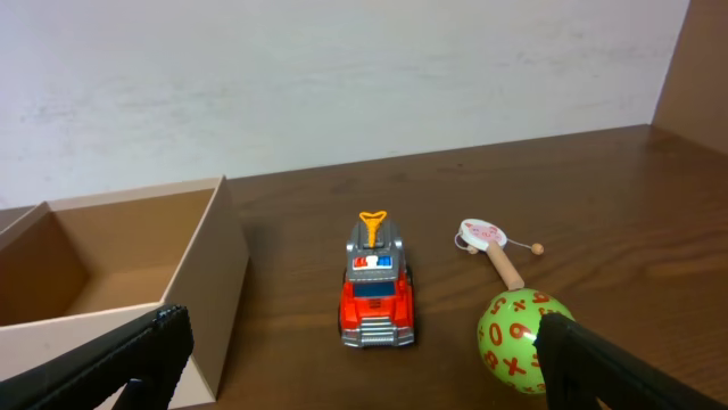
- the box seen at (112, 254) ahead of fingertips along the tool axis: 274 millimetres
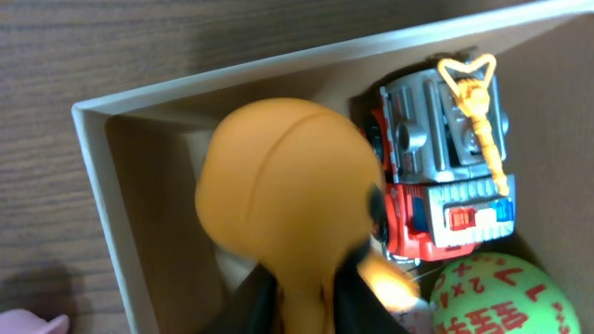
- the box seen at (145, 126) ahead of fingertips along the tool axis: 50 millimetres
